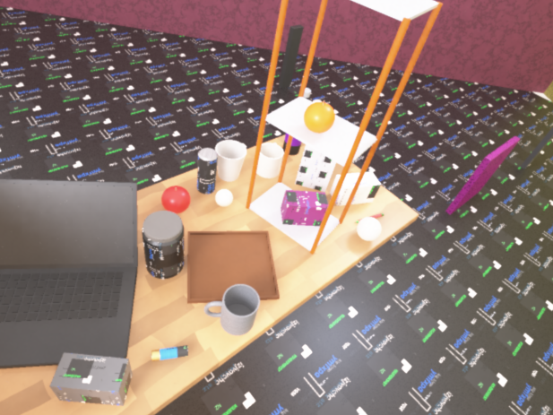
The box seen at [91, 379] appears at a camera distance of 64.0 cm.
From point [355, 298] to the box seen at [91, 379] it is 145.7 cm.
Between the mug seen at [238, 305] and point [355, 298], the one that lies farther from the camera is point [355, 298].
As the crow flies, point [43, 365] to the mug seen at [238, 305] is 39.3 cm.
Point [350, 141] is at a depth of 86.6 cm.
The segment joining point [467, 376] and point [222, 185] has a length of 144.9 cm.
